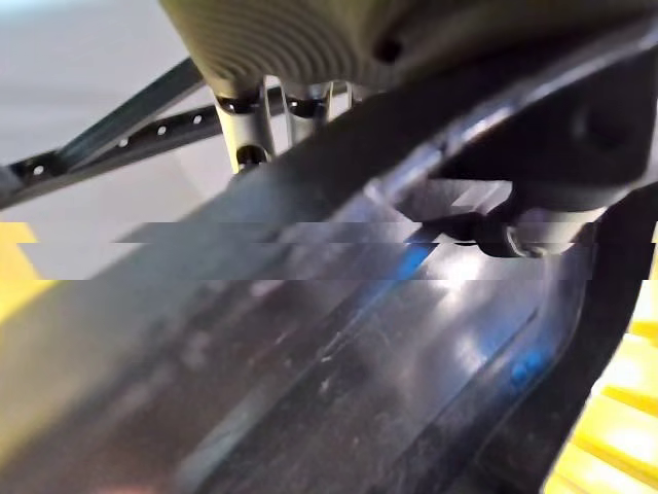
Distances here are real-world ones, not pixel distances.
Query: Now find how far point (498, 344) is from point (87, 289). Roughly is fine.
Result: roughly 156mm
Query: Looking at this photo, what's the depth of point (292, 168)? Roughly is fine.
Result: Point (292, 168) sits about 53mm away.
Query: depth of point (487, 439)
Roughly is fine.
Result: Somewhere near 155mm.
Query: Depth to point (498, 344), please. Roughly is fine.
Result: That's 150mm.
Query: Of the two, point (403, 302) and point (87, 289), which is closest to the camera?
Result: Point (87, 289), by the look of it.
Query: So is point (490, 449) further from the camera than 68mm, would you say? Yes or no?
Result: Yes.
Query: i need the depth for point (358, 271)
Roughly is fine.
Result: It's 70mm away.
Query: Between point (358, 271) and point (292, 168), what's the distance? Roughly is fine.
Result: ~27mm
